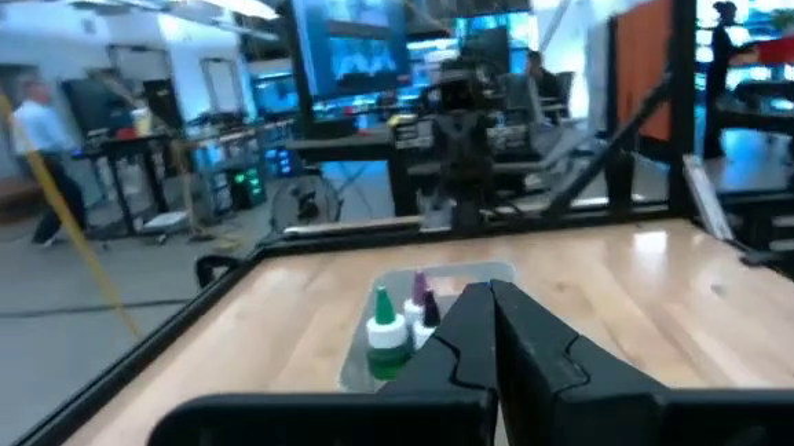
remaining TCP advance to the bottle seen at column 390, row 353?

0.162 meters

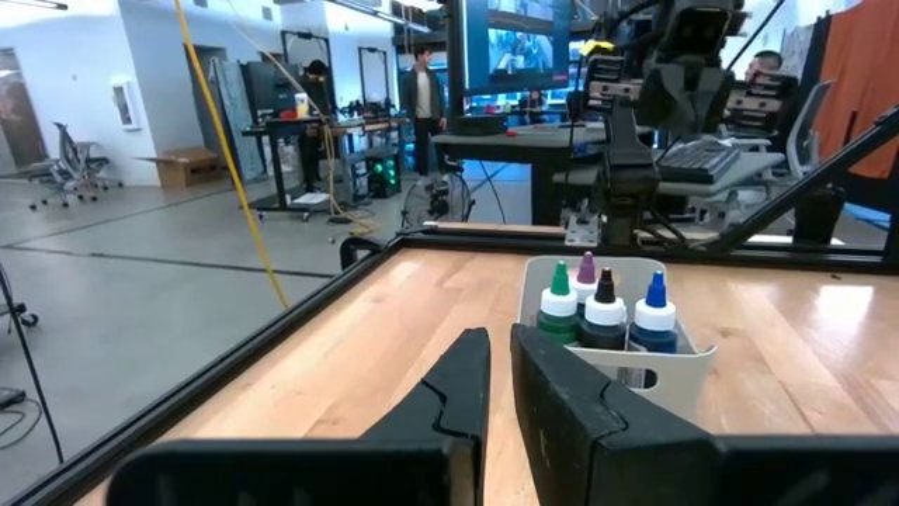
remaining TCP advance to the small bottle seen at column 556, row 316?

0.215 meters

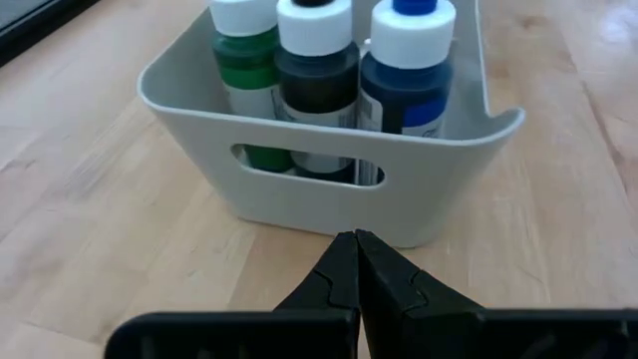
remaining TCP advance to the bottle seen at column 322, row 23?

0.030 meters

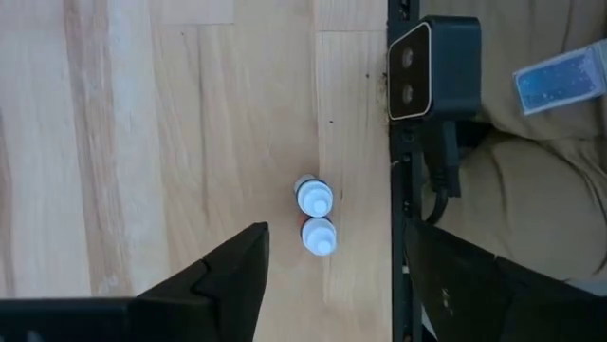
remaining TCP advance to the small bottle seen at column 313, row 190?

0.039 meters

